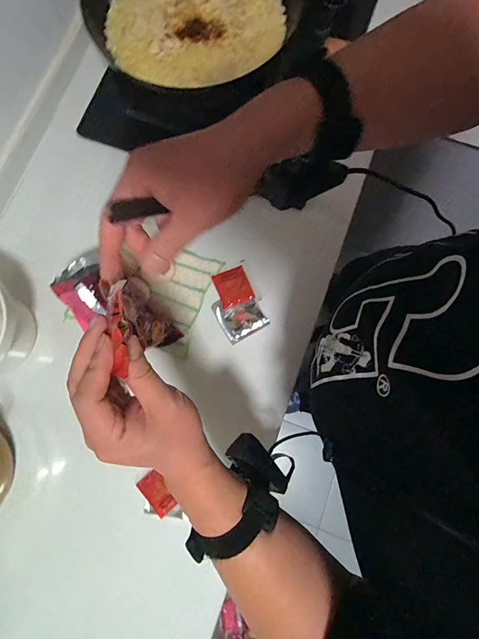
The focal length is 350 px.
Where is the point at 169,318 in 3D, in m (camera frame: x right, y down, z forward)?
(-0.116, -0.001, 0.576)

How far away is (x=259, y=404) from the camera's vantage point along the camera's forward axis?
55.2 centimetres

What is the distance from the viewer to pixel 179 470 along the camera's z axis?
275 mm

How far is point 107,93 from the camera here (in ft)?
1.953

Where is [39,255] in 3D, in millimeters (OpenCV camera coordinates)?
(-368, -118, 639)

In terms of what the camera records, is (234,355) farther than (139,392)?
Yes

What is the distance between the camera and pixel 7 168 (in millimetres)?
604

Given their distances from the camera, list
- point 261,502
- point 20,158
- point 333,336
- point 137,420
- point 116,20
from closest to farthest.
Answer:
point 137,420
point 261,502
point 333,336
point 116,20
point 20,158

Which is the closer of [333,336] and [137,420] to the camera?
[137,420]

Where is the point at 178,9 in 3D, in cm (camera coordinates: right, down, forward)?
(-9.7, -49.5, 55.5)

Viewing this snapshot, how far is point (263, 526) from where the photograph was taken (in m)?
0.305

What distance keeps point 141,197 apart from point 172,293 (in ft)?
1.168

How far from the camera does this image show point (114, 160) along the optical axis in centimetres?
65.8

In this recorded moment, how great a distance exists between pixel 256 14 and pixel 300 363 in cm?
55.5

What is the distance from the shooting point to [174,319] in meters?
0.576

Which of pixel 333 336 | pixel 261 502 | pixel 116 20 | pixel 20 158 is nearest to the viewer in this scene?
pixel 261 502

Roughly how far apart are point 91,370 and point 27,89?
634 millimetres

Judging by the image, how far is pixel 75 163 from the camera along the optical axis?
0.650 metres

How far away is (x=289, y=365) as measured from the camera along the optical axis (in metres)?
0.569

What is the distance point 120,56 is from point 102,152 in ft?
0.554

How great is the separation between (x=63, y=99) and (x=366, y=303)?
624mm

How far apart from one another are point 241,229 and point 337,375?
349 millimetres
